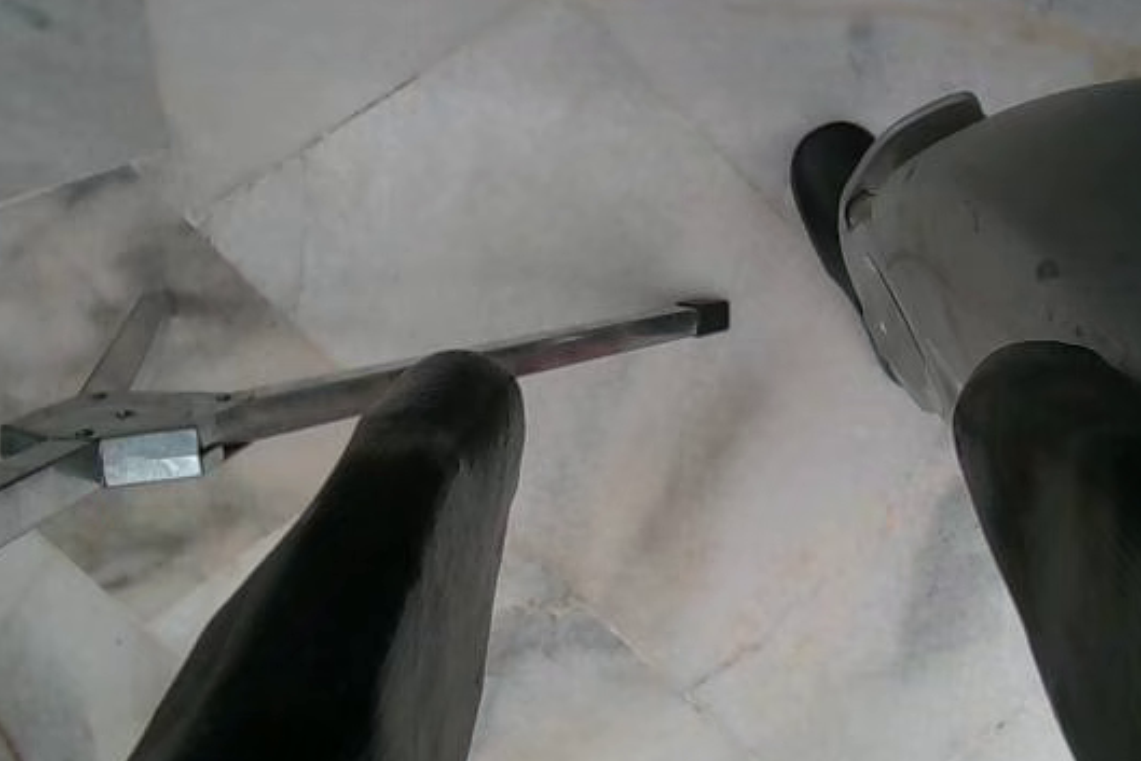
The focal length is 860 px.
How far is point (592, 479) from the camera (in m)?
0.652
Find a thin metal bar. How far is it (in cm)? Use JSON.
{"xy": [29, 486], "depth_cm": 28.5}
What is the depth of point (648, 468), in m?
0.645
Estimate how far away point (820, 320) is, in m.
0.609
